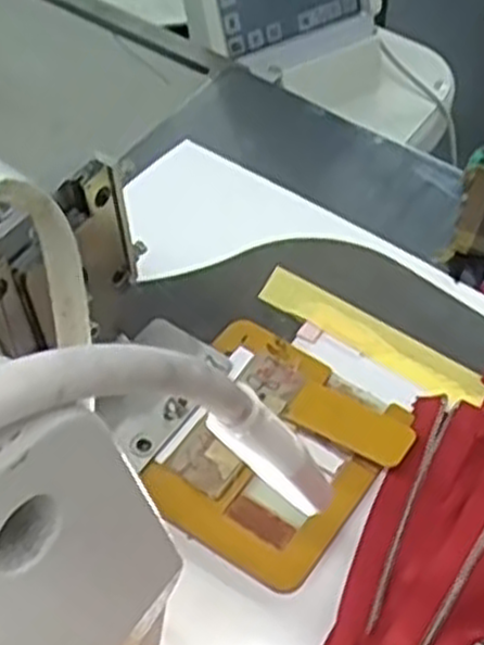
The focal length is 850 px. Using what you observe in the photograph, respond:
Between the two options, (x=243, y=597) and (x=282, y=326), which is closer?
(x=243, y=597)

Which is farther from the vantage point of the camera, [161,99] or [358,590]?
[161,99]

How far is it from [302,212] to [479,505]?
0.737 feet

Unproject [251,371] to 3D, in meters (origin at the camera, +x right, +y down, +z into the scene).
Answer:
(0.005, 0.026, 0.439)

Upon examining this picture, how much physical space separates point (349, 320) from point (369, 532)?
0.408 ft

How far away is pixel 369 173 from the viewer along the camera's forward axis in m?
0.539

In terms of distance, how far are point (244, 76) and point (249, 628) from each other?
386 mm

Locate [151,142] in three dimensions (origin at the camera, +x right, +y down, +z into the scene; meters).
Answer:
(-0.057, -0.111, 0.560)

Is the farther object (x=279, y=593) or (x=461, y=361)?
(x=461, y=361)

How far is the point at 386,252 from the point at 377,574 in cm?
20.0

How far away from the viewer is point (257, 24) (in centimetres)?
72.5

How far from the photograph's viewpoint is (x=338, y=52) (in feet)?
2.535

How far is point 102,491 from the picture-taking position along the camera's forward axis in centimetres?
15.3

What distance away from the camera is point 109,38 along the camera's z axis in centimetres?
64.2

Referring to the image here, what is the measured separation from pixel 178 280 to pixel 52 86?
205 mm

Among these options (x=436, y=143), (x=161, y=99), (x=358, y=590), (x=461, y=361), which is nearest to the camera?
(x=358, y=590)

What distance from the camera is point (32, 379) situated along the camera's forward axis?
12.4 centimetres

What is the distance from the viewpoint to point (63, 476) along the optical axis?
13.7 cm

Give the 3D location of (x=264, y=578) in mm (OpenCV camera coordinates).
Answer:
(10, 114, 370)

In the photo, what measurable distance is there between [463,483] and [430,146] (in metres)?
0.473

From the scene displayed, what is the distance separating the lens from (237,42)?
721 millimetres

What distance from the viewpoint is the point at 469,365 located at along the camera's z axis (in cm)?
44.6

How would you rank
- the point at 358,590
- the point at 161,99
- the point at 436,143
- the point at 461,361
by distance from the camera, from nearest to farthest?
the point at 358,590 < the point at 461,361 < the point at 161,99 < the point at 436,143
